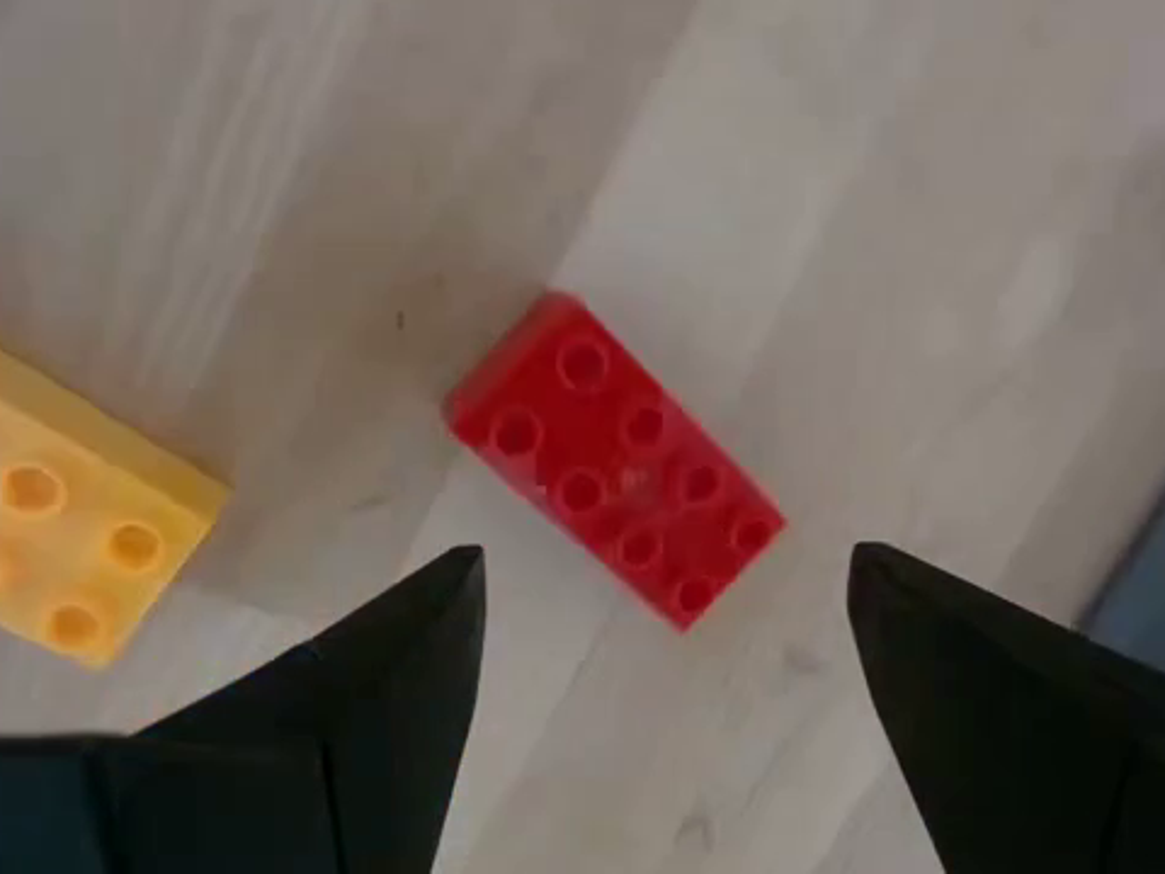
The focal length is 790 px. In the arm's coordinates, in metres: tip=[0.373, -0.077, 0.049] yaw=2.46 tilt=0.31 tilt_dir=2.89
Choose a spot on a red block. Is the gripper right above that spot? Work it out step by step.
Red block: at (615, 457)
Where the gripper would land: (590, 503)
Gap right in the image ≈ 0.005 m
Gap up in the image ≈ 0.008 m
Image right, in the arm's axes = (cos(yaw), sin(yaw)) = (cos(2.46), sin(2.46)) = (-0.777, 0.630)
Image up, in the arm's axes = (-sin(yaw), cos(yaw)) = (-0.630, -0.777)
Move = gap right * image right + gap up * image up = 0.005 * (-0.777, 0.630) + 0.008 * (-0.630, -0.777) = (-0.009, -0.003) m
Target = tip + move = (0.373, -0.077) + (-0.009, -0.003) = (0.364, -0.080) m
Length of the move = sqrt((-0.009)^2 + (-0.003)^2) = 0.009 m
Lined up (within 0.02 m)? 0.009 < 0.02, so yes
